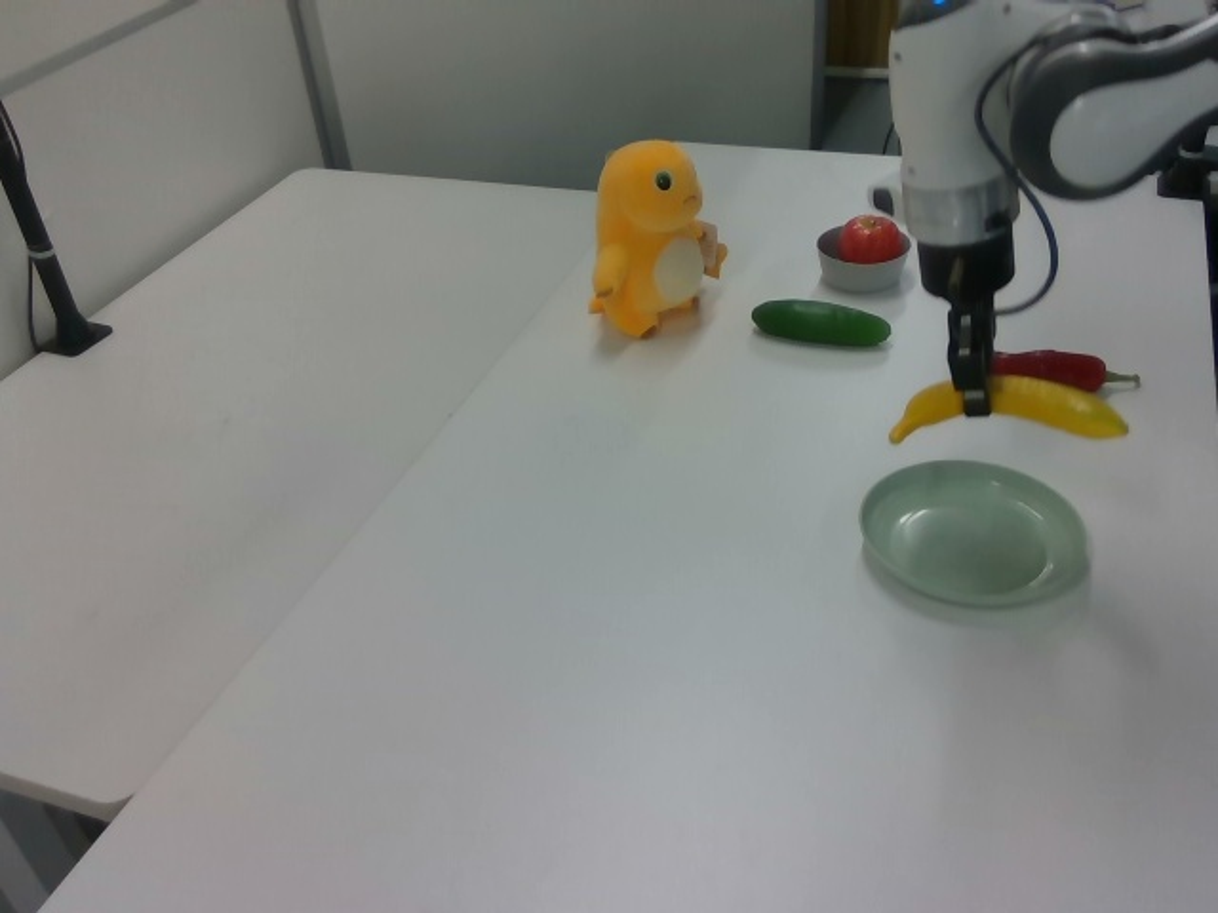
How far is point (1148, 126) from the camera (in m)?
0.753
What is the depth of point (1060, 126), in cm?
76.1
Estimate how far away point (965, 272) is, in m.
0.930
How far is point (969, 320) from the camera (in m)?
0.955
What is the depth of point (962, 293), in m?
0.942
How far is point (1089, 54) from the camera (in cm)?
76.8
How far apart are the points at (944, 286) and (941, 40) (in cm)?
20.1
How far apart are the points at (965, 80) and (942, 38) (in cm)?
3.5
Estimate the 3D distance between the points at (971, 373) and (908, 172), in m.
0.177
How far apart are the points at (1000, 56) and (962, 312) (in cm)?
20.6
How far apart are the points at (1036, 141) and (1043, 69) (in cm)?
5.2
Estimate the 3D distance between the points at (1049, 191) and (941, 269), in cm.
14.2
